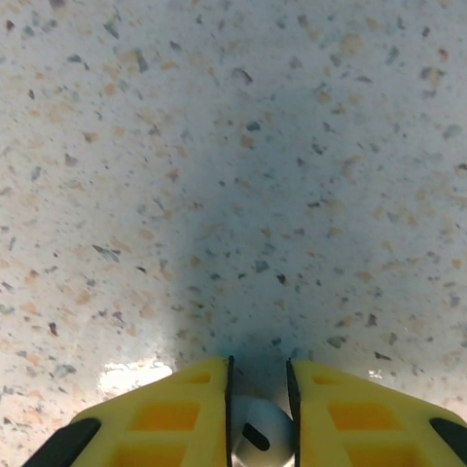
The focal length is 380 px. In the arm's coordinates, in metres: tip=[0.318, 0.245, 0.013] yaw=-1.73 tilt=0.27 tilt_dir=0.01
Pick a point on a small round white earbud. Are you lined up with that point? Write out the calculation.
Small round white earbud: at (258, 436)
Going straight down, the gripper lands at: (263, 371)
Offset right in the picture: about -0.002 m
Offset up in the picture: about -0.009 m
Picture right, in the arm's axes = (cos(yaw), sin(yaw)) = (cos(-1.73), sin(-1.73)) = (-0.159, -0.987)
Picture up, in the arm's axes = (-sin(yaw), cos(yaw)) = (0.987, -0.159)
Move = offset right * picture right + offset up * picture up = -0.002 * (-0.159, -0.987) + (-0.009) * (0.987, -0.159) = (-0.009, 0.003) m
Target = tip + move = (0.318, 0.245) + (-0.009, 0.003) = (0.309, 0.248) m
Length of the move = sqrt((-0.009)^2 + 0.003^2) = 0.009 m
Lined up (within 0.02 m)? 0.009 < 0.02, so yes
